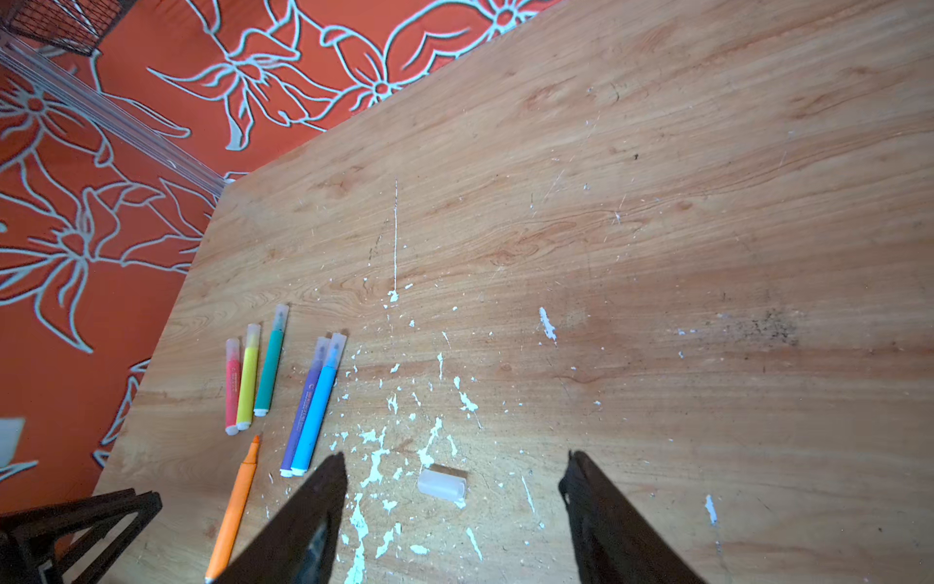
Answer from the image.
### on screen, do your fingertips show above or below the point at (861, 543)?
above

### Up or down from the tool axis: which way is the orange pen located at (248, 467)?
down

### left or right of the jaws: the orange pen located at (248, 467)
left

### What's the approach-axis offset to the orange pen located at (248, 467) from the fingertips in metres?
0.18 m

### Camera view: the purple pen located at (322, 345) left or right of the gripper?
left

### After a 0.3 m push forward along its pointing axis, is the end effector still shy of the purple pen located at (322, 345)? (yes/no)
no

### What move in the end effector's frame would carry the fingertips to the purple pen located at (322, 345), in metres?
left 0.15 m; down 0.14 m; forward 0.25 m

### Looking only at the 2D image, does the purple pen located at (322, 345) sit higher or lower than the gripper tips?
higher

